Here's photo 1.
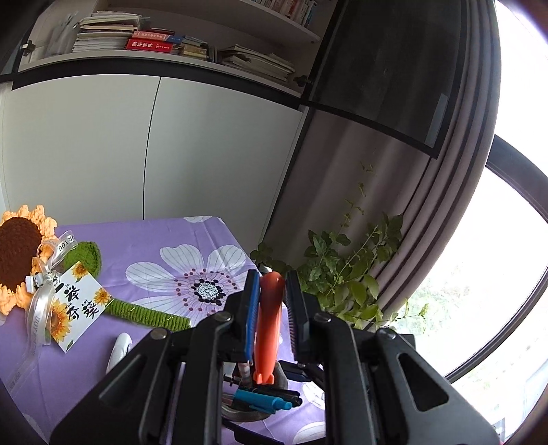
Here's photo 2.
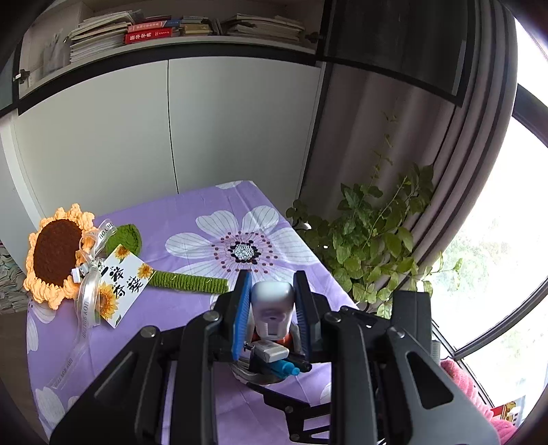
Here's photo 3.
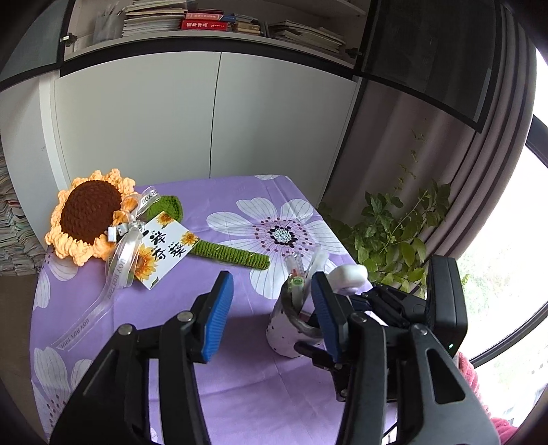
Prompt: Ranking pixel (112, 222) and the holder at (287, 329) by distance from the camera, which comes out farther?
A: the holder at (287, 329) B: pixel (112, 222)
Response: B

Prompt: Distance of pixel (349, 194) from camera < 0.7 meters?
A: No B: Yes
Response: A

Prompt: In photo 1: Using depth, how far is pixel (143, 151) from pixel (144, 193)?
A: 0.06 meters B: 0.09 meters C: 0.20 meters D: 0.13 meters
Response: D

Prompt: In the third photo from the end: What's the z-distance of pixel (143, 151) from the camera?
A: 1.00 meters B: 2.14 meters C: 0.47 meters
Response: C

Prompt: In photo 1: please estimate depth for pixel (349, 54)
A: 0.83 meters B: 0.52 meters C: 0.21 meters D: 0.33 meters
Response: B

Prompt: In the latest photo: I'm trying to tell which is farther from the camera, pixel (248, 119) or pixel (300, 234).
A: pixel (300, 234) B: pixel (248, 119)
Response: B

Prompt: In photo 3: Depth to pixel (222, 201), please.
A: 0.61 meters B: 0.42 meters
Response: B

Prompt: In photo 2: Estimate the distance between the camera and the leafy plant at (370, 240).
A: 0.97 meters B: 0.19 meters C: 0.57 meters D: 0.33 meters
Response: C

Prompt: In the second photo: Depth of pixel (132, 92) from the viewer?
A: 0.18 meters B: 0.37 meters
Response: B

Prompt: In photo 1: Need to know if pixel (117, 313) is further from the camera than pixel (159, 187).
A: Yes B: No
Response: B

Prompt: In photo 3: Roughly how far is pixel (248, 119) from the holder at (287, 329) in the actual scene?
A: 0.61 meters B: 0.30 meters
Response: A

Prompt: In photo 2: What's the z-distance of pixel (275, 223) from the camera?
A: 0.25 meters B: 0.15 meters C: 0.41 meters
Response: C

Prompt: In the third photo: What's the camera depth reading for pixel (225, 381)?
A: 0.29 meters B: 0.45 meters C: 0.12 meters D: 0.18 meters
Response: D

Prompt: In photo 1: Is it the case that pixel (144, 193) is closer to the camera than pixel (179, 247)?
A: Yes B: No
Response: B

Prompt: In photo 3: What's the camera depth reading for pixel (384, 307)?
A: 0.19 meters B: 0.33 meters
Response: A

